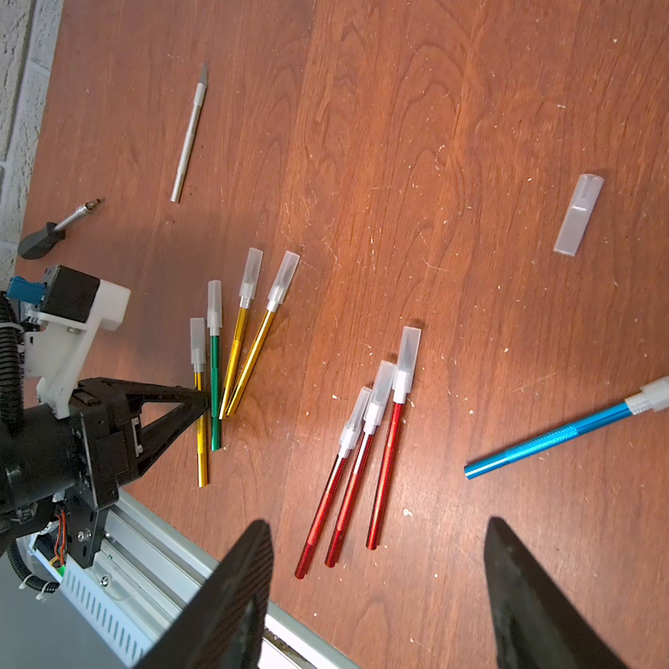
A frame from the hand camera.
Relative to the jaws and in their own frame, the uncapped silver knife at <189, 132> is 19.1 cm to the left, 8.4 cm up and 35.1 cm forward.
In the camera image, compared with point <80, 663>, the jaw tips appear higher.
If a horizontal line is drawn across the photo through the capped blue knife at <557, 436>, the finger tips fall below it.
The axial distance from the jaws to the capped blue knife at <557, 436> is 9.6 cm.
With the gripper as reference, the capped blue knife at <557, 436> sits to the right.
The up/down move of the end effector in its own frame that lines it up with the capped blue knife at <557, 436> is 5.2 cm down.
